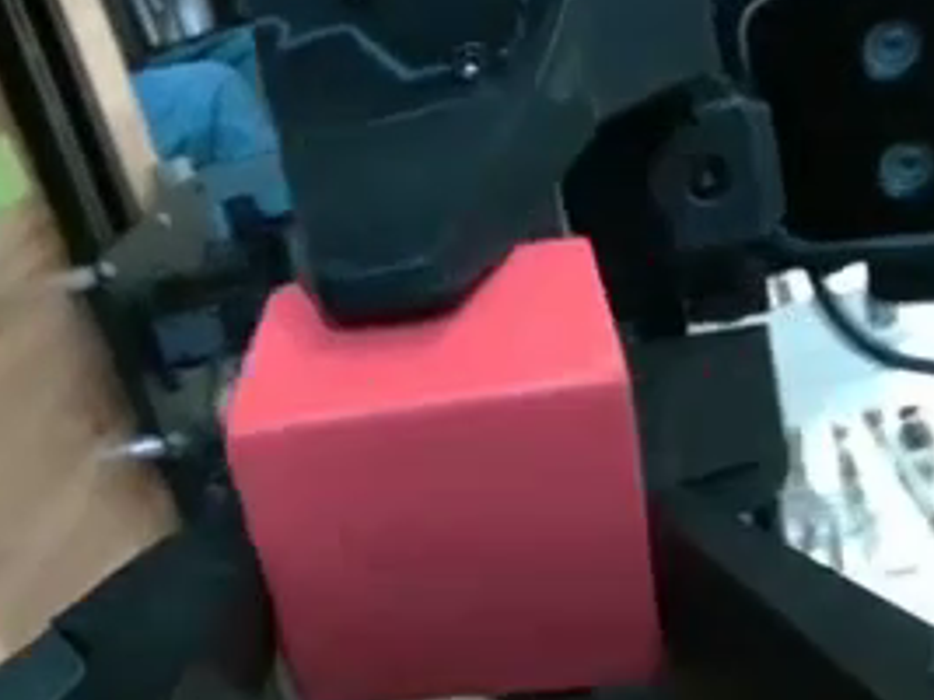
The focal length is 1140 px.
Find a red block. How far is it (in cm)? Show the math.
Pixel: (432, 439)
Edge pixels: (246, 519), (640, 454)
Span in the image = sqrt((640 - 246)^2 + (519 - 454)^2) = 399 px
True span: about 3.3 cm
Depth = focal length * true span / span in the image = 1140 * 3.3 / 399 = 9.4 cm
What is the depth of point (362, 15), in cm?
18.1
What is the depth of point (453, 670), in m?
0.100
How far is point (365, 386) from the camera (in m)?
0.094
